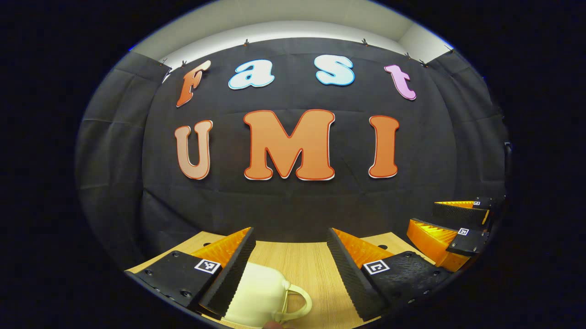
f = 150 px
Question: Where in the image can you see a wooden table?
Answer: (302, 265)

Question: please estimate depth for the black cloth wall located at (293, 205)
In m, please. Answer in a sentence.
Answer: The black cloth wall located at (293, 205) is at a depth of 0.630 m.

